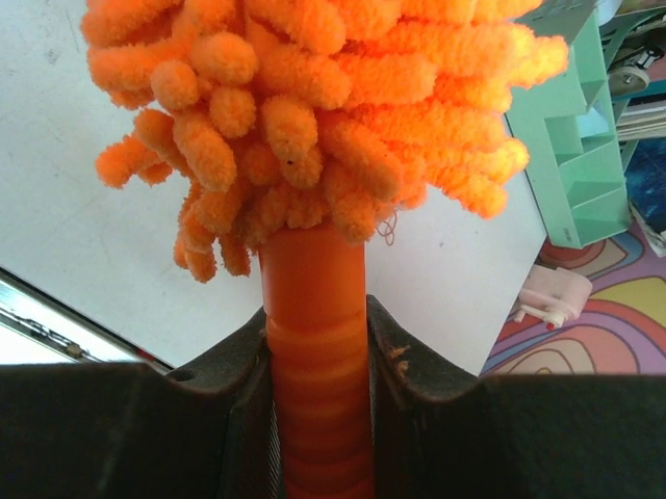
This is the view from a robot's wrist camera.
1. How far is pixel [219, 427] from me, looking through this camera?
54 mm
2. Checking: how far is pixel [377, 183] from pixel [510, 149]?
27 mm
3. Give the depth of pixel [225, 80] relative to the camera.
68 mm
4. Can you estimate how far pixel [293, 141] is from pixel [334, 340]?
43 mm
